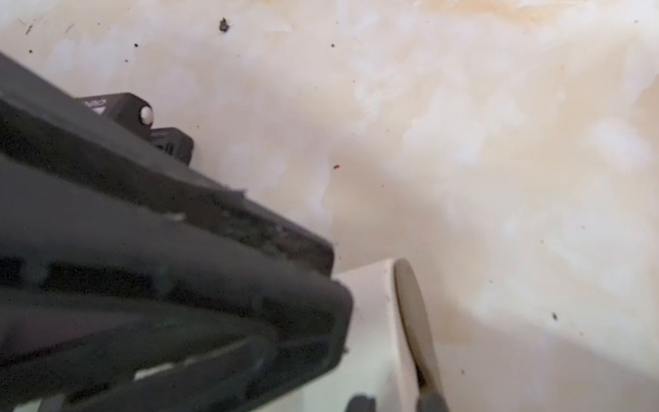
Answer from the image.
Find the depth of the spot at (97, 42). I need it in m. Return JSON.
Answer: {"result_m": 0.250}
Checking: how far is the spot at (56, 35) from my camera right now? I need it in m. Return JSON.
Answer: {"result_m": 0.263}
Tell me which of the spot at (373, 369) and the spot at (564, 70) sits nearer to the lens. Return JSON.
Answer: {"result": "spot at (373, 369)"}
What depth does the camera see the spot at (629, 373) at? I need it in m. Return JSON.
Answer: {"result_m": 0.122}
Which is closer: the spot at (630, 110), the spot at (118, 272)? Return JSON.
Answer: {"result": "spot at (118, 272)"}
